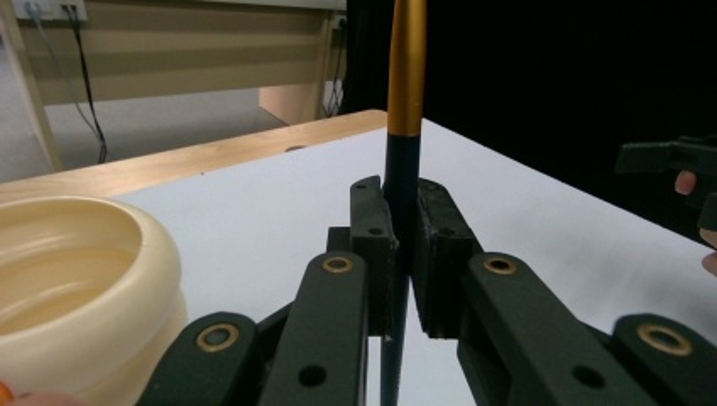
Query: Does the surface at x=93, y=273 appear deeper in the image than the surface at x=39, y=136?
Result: no
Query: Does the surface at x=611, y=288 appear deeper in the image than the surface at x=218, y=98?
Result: no
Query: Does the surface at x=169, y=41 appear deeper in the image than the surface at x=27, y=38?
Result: yes
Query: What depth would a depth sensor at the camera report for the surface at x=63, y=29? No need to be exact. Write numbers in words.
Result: one hundred thirteen centimetres
